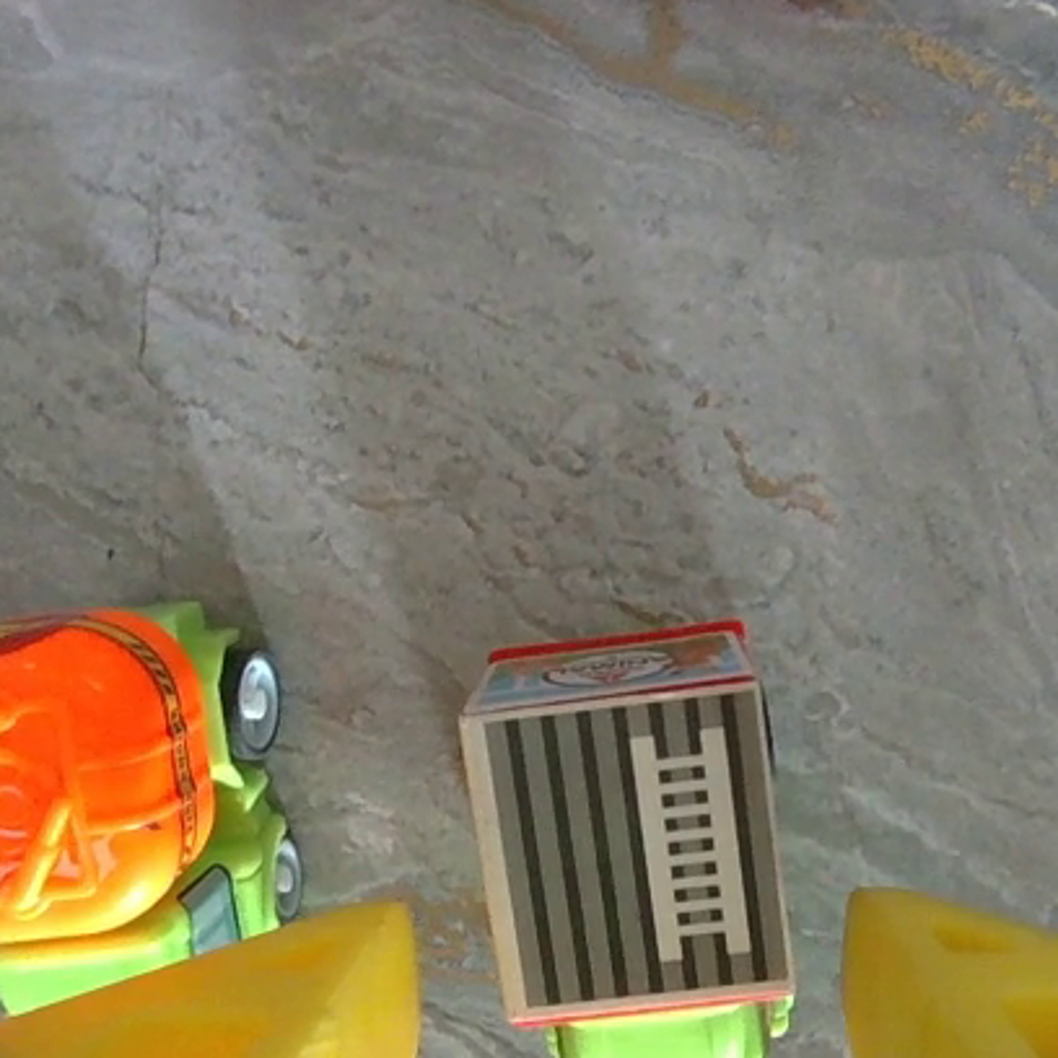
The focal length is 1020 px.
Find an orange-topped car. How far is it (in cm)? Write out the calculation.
Position in the image: (50, 766)
Endpoints: (58, 615), (58, 937)
Apparent size = 937 - 615 = 322 px
Physical size ≈ 2.9 cm
Depth = focal length · physical size / apparent size = 1020 · 2.9 / 322 = 9.2 cm
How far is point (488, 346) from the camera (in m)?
0.119
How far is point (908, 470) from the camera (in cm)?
11.8
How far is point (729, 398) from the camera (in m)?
0.118
